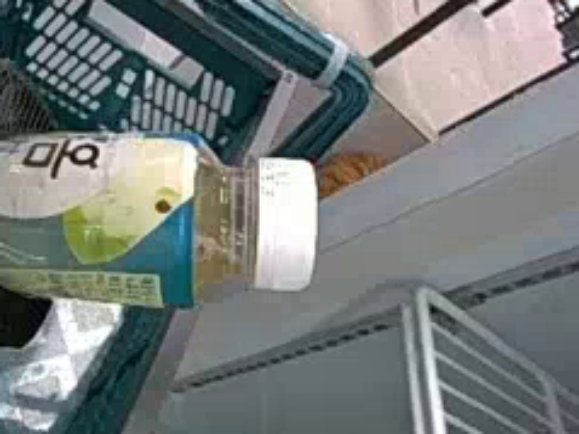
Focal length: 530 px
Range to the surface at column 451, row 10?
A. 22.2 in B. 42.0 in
B.
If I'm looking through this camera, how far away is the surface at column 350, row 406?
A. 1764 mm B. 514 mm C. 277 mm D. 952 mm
B.
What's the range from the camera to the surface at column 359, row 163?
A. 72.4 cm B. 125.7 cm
B.
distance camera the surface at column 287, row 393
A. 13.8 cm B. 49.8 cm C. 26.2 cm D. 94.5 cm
B.
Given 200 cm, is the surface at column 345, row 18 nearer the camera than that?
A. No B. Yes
B.
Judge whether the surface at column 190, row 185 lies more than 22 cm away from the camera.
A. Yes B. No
B.
